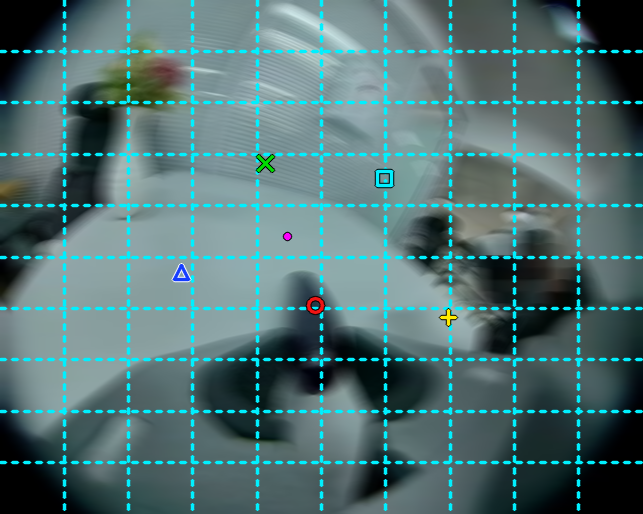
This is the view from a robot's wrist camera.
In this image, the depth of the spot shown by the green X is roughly 715 mm.
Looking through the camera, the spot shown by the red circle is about 113 mm away.
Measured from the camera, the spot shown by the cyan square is 1229 mm away.
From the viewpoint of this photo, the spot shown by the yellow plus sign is 323 mm away.
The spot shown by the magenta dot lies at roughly 360 mm from the camera.
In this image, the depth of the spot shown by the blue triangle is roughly 160 mm.
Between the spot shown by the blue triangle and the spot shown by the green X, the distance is 770 mm.
